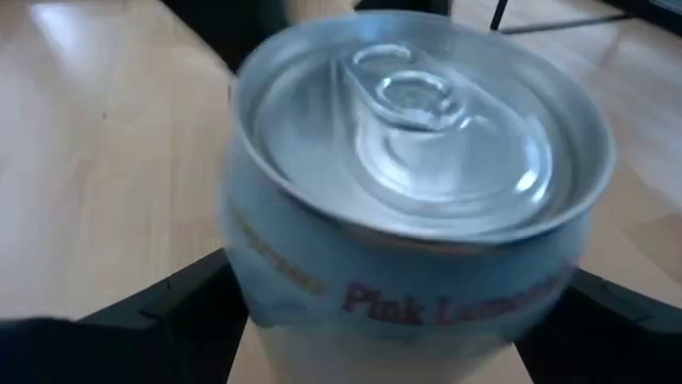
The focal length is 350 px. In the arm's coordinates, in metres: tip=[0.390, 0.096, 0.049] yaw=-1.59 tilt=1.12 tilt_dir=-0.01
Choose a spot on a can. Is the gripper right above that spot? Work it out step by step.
Can: pixel (406, 288)
Going straight down, the gripper lands at: (364, 332)
Error right in the image: about 0.001 m
Error up in the image: about -0.033 m, ignoring height (the point only appears above the landing spot because of the viewpoint)
Image right, in the arm's axes = (cos(yaw), sin(yaw)) = (cos(-1.59), sin(-1.59)) = (-0.019, -1.000)
Image up, in the arm's axes = (-sin(yaw), cos(yaw)) = (1.000, -0.019)
Move = error right * image right + error up * image up = 0.001 * (-0.019, -1.000) + (-0.033) * (1.000, -0.019) = (-0.033, 0.000) m
Target = tip + move = (0.390, 0.096) + (-0.033, 0.000) = (0.357, 0.096) m
Distance to move = sqrt((-0.033)^2 + 0.000^2) = 0.033 m
Lined up (within 0.02 m)? 0.033 >= 0.02, so no
